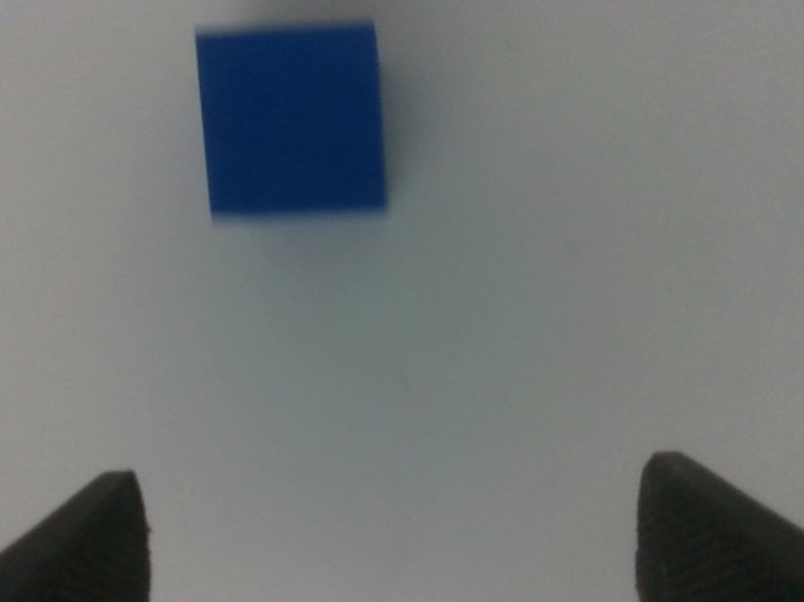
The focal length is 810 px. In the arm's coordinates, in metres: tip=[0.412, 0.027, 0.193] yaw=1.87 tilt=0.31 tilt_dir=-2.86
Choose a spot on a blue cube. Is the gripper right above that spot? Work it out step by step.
Blue cube: pixel (287, 79)
Where the gripper would land: (384, 391)
Error right in the picture ≈ -0.024 m
Error up in the picture ≈ 0.092 m
Picture right, in the arm's axes = (cos(yaw), sin(yaw)) = (cos(1.87), sin(1.87)) = (-0.295, 0.956)
Picture up, in the arm's axes = (-sin(yaw), cos(yaw)) = (-0.956, -0.295)
Move = error right · picture right + error up · picture up = -0.024 · (-0.295, 0.956) + 0.092 · (-0.956, -0.295) = (-0.081, -0.050) m
Target = tip + move = (0.412, 0.027) + (-0.081, -0.050) = (0.331, -0.023) m
Distance to move = √((-0.081)² + (-0.050)²) = 0.095 m
Lined up (within 0.02 m)? 0.095 ≥ 0.02, so no
